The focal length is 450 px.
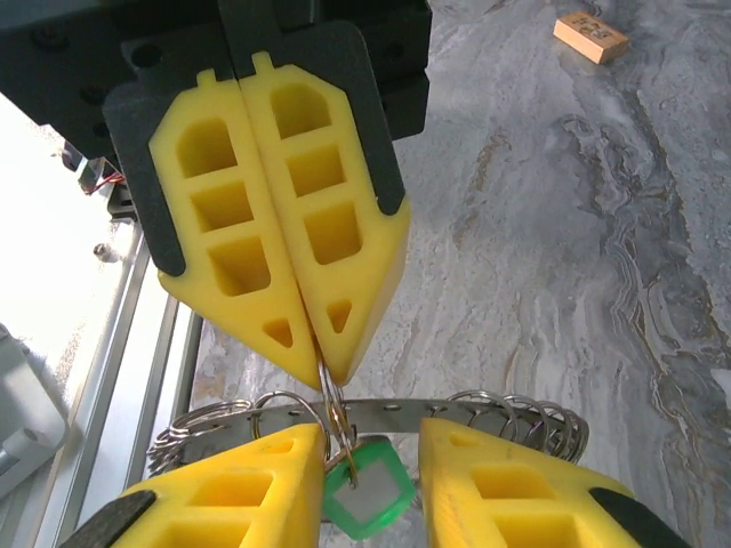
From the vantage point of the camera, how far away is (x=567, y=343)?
0.251 meters

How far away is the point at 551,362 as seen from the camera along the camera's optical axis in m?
0.246

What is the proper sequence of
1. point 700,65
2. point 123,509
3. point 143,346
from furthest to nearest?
1. point 700,65
2. point 143,346
3. point 123,509

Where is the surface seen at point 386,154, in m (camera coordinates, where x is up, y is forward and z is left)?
(0.024, 0.089, -0.004)

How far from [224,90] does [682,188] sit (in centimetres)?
32.8

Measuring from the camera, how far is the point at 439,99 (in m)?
0.379

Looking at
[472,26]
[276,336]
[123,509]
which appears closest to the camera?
[123,509]

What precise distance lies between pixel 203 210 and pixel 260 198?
0.041 ft

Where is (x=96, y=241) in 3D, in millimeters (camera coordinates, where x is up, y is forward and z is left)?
(24, 326, 199)

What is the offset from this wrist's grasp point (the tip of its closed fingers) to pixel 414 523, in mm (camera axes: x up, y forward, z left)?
(-82, 116, -21)

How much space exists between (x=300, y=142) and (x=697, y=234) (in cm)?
29.8

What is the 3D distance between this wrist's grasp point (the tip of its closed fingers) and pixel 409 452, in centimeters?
14.7

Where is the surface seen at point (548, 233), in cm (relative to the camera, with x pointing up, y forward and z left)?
(2.7, 29.4, -12.0)

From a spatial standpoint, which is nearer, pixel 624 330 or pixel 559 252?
pixel 624 330

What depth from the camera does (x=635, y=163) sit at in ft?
1.050

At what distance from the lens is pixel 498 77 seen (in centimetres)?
39.0

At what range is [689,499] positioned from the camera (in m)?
0.205

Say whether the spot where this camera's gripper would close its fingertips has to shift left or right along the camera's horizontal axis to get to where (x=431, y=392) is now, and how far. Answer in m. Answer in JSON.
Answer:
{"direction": "right", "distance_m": 0.034}

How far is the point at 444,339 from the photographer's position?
259mm

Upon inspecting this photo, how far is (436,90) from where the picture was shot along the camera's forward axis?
38.7 centimetres

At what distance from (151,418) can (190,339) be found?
0.050m

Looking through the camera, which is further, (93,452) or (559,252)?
(559,252)

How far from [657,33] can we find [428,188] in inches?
11.17

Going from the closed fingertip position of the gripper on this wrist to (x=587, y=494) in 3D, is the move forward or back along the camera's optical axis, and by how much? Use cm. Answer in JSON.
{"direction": "back", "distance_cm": 3.2}

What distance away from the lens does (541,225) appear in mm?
298

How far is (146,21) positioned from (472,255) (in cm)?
23.2
